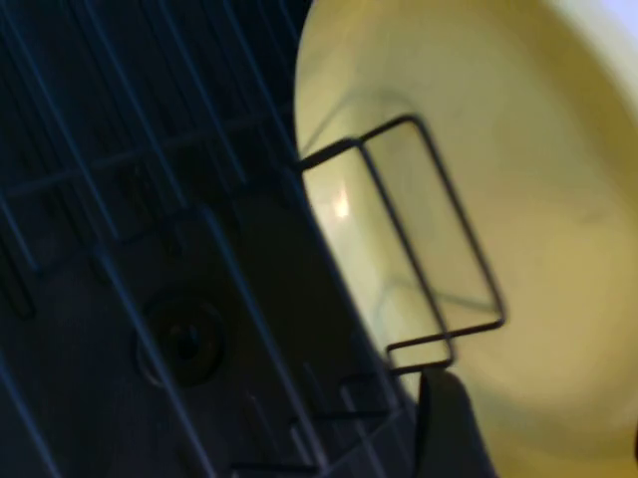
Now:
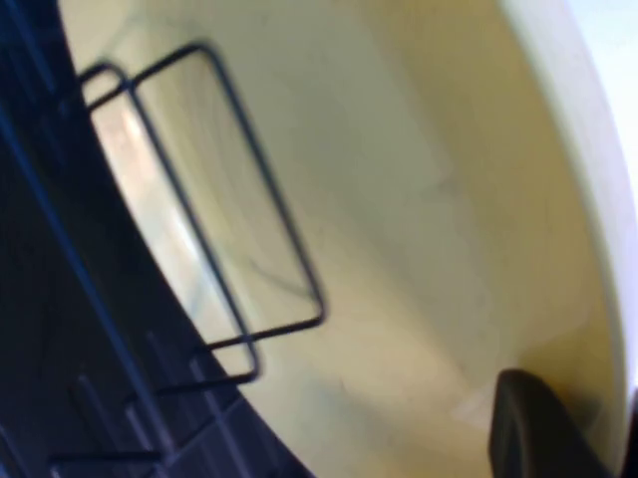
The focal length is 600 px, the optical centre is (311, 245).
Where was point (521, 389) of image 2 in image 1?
on the gripper
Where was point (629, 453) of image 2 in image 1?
on the gripper
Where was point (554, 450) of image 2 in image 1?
on the gripper
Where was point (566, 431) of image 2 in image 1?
on the gripper
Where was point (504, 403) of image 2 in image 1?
on the gripper
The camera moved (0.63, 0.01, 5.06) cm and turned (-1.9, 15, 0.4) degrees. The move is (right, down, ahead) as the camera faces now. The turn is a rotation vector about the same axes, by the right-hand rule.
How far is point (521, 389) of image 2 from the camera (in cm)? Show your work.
Match in image 1: it moves with the camera, so can't triangulate
Depth by eye ≈ 10.2 cm
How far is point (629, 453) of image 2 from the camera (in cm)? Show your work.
Match in image 1: it moves with the camera, so can't triangulate
Depth by eye ≈ 9.5 cm
